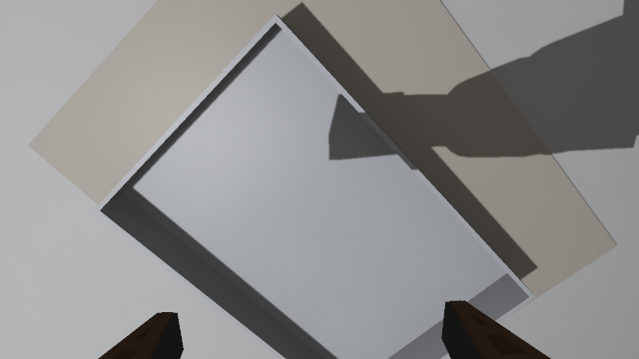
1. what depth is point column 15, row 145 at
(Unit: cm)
Close to 24.4 centimeters.
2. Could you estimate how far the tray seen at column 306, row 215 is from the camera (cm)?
Approximately 25.5 centimeters.
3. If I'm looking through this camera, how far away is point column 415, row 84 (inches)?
9.1 inches, roughly.
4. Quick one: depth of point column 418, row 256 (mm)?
About 266 millimeters.
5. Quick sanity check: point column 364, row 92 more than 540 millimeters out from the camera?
no
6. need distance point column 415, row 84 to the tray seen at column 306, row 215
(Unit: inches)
Looks like 4.2 inches.
